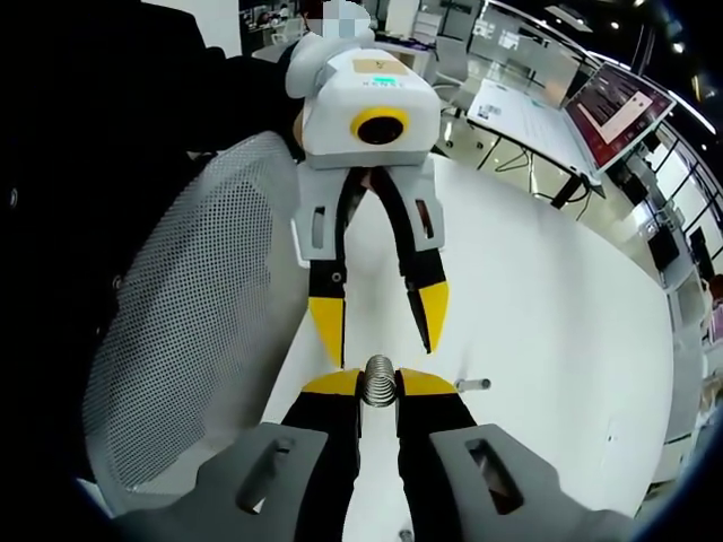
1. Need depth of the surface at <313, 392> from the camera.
8.3 centimetres
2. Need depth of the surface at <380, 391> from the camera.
9.6 centimetres
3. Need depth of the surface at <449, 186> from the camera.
39.7 centimetres
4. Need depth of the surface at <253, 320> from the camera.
23.7 centimetres
